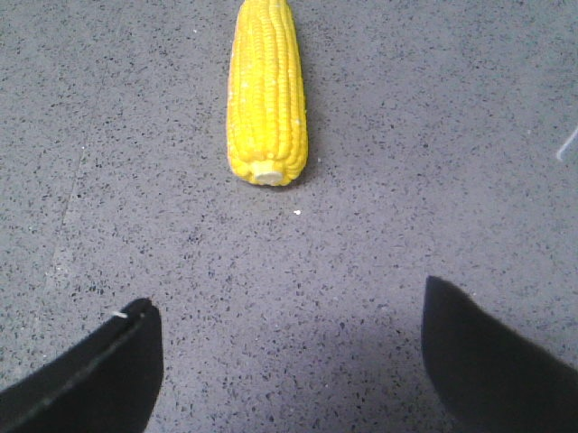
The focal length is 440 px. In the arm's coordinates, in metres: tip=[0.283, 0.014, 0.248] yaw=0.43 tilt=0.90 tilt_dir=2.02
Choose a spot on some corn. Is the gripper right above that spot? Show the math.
Corn: pixel (265, 103)
Spot straight below the gripper: (307, 400)
Offset right in the image ~ -0.018 m
Offset up in the image ~ 0.162 m
Image right, in the arm's axes = (cos(yaw), sin(yaw)) = (cos(0.43), sin(0.43)) = (0.909, 0.417)
Image up, in the arm's axes = (-sin(yaw), cos(yaw)) = (-0.417, 0.909)
Move = offset right * image right + offset up * image up = -0.018 * (0.909, 0.417) + 0.162 * (-0.417, 0.909) = (-0.084, 0.140) m
New position = tip + move = (0.283, 0.014) + (-0.084, 0.140) = (0.199, 0.154) m
Distance to move = sqrt((-0.084)**2 + 0.140**2) = 0.163 m
Lined up (within 0.02 m)? 0.163 >= 0.02, so no
